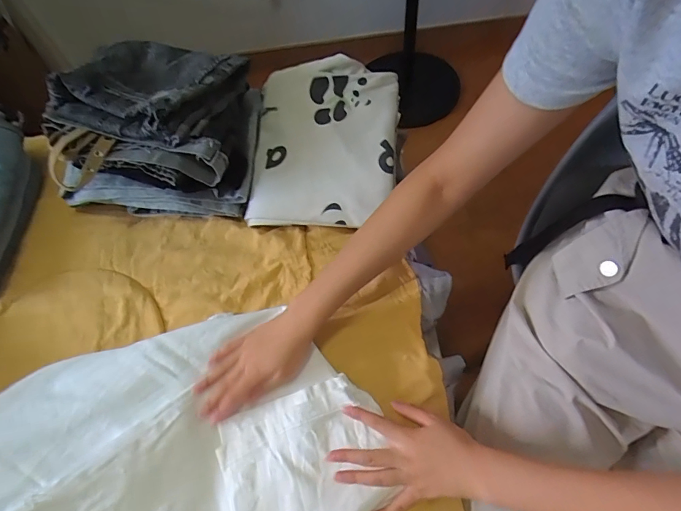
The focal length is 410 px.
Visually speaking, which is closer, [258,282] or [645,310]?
[645,310]

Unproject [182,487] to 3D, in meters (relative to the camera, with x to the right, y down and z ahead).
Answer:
(-0.171, 0.251, 0.441)

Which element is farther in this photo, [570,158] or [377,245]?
[570,158]

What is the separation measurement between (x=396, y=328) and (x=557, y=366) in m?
0.189

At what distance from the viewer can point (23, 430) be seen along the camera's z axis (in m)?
0.451

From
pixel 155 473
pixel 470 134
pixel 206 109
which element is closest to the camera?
pixel 470 134

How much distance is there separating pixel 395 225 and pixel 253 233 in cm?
23.4

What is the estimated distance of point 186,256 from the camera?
0.590 m

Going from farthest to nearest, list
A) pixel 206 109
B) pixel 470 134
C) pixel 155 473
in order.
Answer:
pixel 206 109, pixel 155 473, pixel 470 134

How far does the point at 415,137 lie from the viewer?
1269mm

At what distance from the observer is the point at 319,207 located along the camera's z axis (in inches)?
22.48

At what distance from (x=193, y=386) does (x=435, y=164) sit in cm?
38.2

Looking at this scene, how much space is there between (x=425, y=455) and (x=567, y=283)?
0.242 metres

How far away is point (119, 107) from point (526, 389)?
0.592m

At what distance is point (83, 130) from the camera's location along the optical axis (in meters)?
0.512

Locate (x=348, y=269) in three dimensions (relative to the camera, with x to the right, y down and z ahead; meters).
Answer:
(0.009, 0.016, 0.468)

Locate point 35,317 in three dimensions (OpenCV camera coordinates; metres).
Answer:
(-0.416, 0.085, 0.554)

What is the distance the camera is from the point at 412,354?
0.523 meters

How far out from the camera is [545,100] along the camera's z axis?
321mm

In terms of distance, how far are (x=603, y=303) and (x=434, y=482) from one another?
25.5 cm

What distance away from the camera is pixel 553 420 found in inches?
17.47

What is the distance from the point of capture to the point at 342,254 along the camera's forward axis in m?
0.470

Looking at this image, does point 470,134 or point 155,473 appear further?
point 155,473
